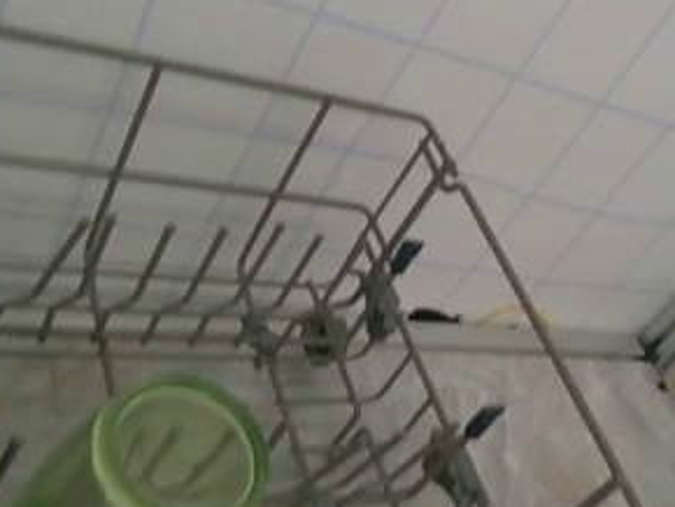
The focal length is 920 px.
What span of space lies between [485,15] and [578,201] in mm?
190

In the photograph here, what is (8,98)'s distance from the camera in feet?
1.434

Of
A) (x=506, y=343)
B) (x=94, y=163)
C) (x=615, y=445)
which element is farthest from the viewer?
(x=506, y=343)

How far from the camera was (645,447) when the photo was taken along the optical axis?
65.2 cm

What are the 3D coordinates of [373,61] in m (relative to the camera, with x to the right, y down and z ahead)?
(0.020, -0.101, 0.488)

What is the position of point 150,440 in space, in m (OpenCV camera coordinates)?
(-0.064, 0.064, 0.313)

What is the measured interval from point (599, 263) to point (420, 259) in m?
0.161

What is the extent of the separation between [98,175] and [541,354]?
1.251 feet

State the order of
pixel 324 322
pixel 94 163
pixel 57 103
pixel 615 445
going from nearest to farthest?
1. pixel 57 103
2. pixel 94 163
3. pixel 324 322
4. pixel 615 445

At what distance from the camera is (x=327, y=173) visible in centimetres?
53.6

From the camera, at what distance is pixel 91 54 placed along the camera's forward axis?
0.417 m

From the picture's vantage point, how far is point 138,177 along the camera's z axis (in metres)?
0.472

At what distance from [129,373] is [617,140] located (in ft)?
1.127

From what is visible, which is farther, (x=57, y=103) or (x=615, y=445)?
(x=615, y=445)

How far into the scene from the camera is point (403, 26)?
47.7 centimetres

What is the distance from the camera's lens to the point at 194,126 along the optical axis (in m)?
0.481

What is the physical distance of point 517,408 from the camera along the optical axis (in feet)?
2.028

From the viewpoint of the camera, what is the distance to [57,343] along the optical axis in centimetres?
48.2

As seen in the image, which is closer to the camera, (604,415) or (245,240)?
(245,240)

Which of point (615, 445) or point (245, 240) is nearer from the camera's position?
point (245, 240)

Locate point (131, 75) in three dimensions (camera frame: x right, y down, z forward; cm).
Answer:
(-9.8, -8.5, 44.7)

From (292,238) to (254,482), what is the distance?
0.254 metres

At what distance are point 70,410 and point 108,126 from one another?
0.143m
